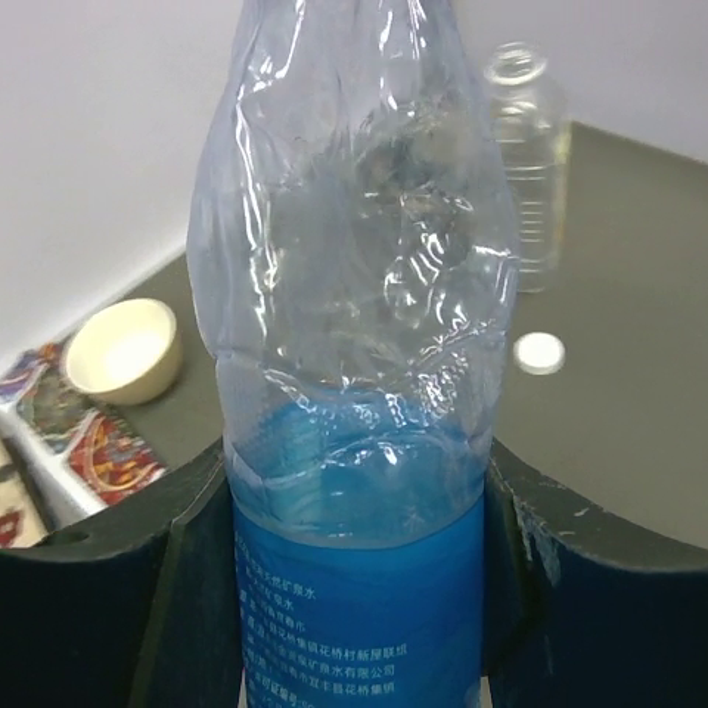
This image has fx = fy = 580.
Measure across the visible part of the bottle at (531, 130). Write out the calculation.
Actual span ≈ 20.6 cm
Opposite edges: (517, 43), (555, 270)
Span in pixels = √((555 - 517)² + (270 - 43)²) = 230 px
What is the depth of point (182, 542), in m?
0.08
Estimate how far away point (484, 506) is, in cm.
10.4
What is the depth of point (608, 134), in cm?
69.9
